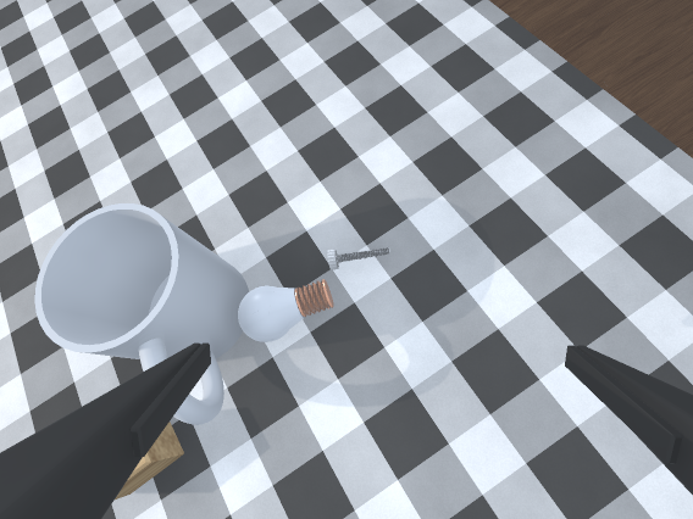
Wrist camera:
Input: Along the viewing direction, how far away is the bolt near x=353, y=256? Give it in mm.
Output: ~219 mm
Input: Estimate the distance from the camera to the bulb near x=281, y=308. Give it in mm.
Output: ~196 mm
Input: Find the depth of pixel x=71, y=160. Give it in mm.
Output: ~289 mm
